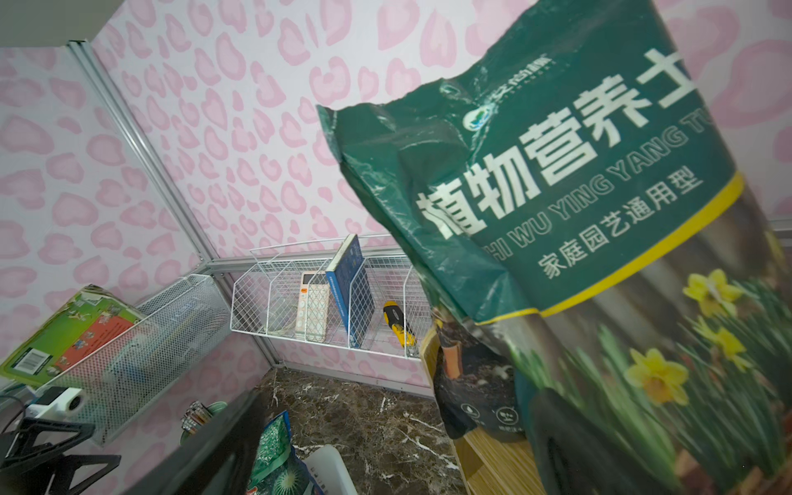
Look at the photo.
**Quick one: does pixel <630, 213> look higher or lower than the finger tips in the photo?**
higher

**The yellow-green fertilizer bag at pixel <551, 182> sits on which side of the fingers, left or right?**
right

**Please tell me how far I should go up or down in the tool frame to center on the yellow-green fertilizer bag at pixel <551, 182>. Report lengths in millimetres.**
up 50

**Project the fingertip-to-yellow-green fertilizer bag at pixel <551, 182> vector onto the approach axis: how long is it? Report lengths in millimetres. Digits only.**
90

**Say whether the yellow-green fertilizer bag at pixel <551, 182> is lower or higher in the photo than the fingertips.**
higher

